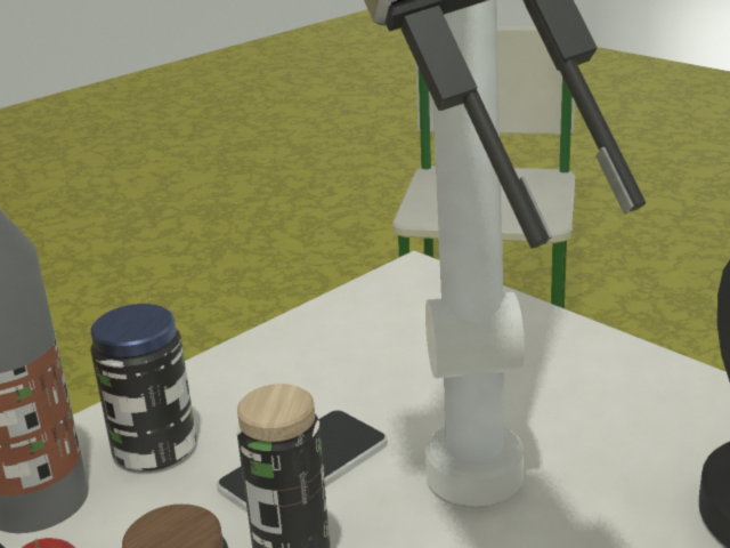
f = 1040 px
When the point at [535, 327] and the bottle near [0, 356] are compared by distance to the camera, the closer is the bottle near [0, 356].
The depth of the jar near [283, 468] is 0.741 meters.
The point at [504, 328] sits 0.802 meters from the camera.
